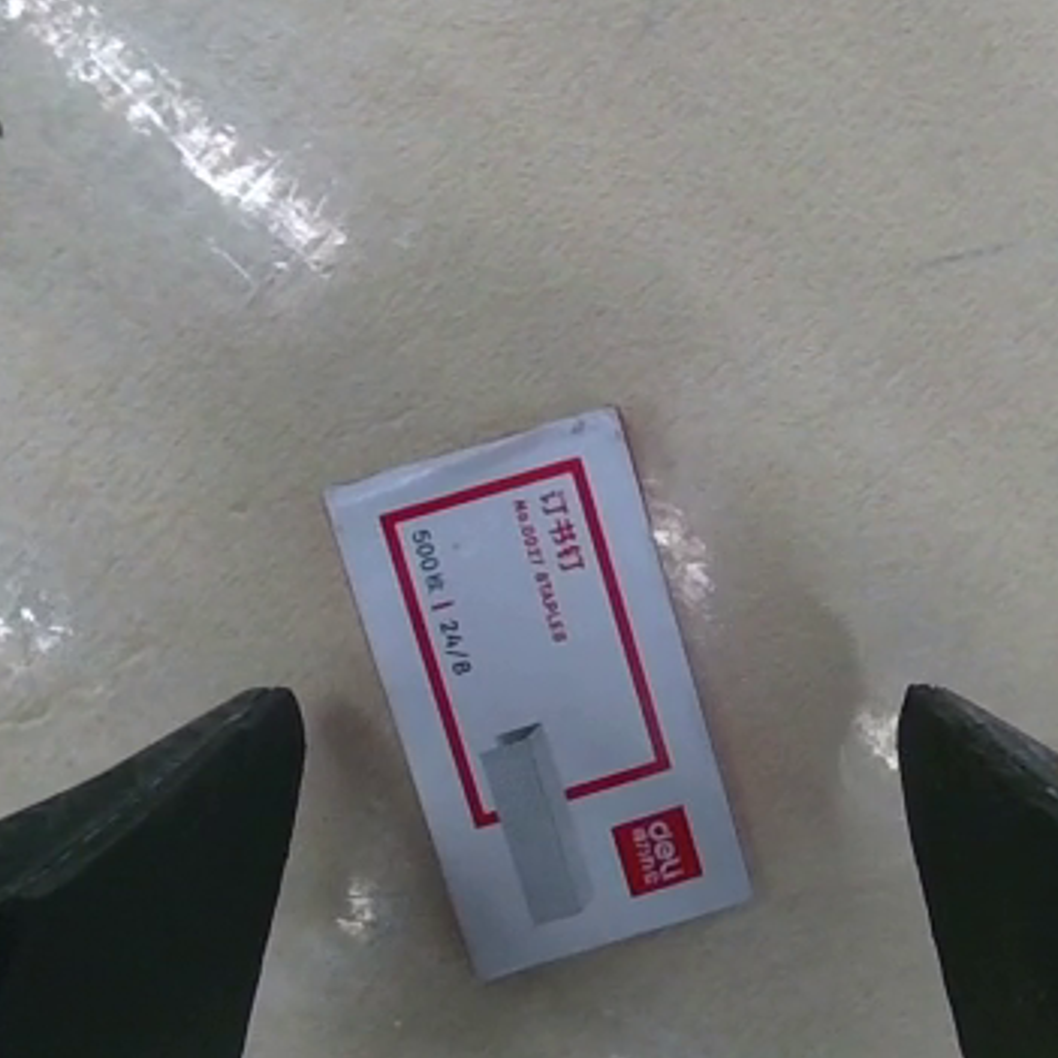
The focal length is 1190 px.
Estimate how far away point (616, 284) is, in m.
0.159
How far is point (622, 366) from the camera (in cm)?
16.0
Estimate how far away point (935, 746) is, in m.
0.130
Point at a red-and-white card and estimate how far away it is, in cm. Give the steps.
Location: (535, 691)
Endpoints: (469, 449), (616, 943)
Span in the image = √((616 - 469)² + (943 - 449)²) = 515 px
Physical span ≈ 6.7 cm
Distance from the camera = focal length · physical span / span in the image = 1190 · 6.7 / 515 = 15.5 cm
